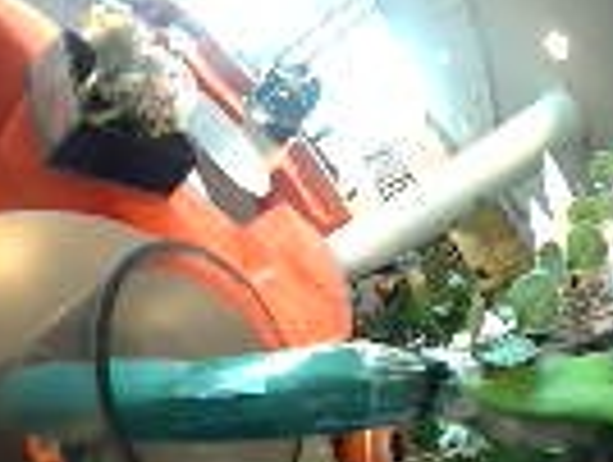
whats closer to the camera the point at 93,368 or the point at 180,231
The point at 93,368.
What is the distance between the camera and the point at 235,25?
474.9 cm.
Work out how far the point at 359,208 is from the camera's viewpoint.
550.1 cm.
Could you figure out which of the point at 391,281 and the point at 112,445 is farther away?
The point at 391,281.
